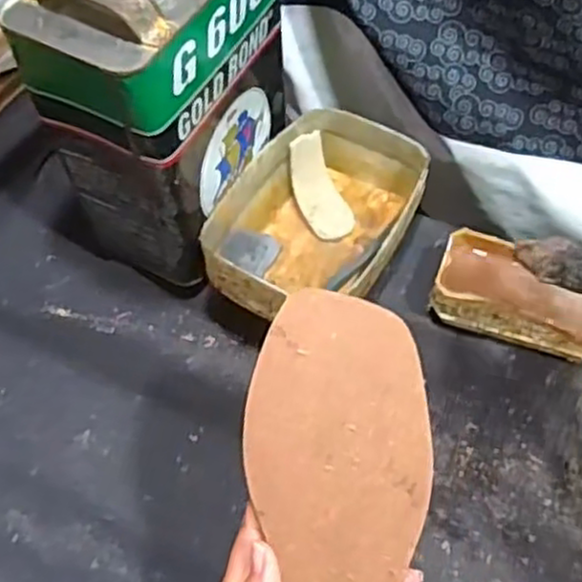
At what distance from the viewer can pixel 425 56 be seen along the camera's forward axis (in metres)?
0.68

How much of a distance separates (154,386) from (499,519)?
0.850ft

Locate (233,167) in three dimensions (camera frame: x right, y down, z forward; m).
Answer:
(-0.043, -0.093, 0.545)

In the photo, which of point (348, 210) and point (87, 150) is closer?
point (87, 150)

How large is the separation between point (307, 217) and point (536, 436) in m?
0.24

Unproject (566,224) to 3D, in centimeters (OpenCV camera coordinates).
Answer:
(29.9, -7.3, 78.5)

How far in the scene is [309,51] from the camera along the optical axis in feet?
2.67

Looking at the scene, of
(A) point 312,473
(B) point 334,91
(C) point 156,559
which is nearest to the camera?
(A) point 312,473

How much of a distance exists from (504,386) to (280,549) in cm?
26.6

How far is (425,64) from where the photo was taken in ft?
2.25

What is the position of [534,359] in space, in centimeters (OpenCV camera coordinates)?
(18.0, 5.0, 54.5)

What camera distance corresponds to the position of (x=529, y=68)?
2.182ft

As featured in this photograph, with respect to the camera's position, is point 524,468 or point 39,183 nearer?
point 524,468

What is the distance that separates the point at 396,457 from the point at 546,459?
23.0 centimetres

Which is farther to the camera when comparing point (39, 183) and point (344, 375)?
point (39, 183)

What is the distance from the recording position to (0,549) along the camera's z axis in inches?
19.41

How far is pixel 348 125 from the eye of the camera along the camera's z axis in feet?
1.97

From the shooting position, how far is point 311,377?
13.65 inches

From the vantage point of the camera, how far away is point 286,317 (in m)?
0.35

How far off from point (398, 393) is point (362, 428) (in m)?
0.02

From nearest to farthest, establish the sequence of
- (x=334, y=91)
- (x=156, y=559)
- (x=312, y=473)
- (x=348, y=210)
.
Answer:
(x=312, y=473) → (x=156, y=559) → (x=348, y=210) → (x=334, y=91)

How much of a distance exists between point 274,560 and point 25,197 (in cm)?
43.3

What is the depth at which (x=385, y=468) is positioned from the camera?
0.35 meters
